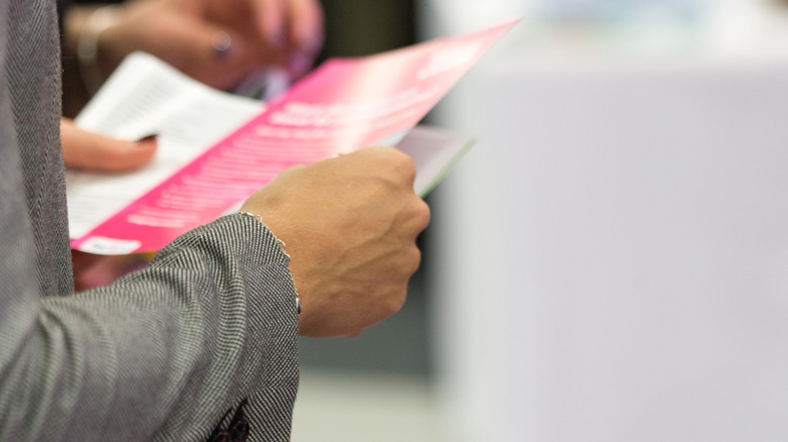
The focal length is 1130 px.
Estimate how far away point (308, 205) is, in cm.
57.6
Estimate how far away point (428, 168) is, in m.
0.633
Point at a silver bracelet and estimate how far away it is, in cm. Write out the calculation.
Pixel: (283, 251)
Edges: (256, 213), (302, 309)
Span in the image = sqrt((302 - 256)**2 + (309 - 213)**2) = 106 px
Actual span ~ 5.2 cm
Distance = focal length * actual span / span in the image = 1130 * 5.2 / 106 = 55.4 cm
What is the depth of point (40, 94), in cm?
49.8
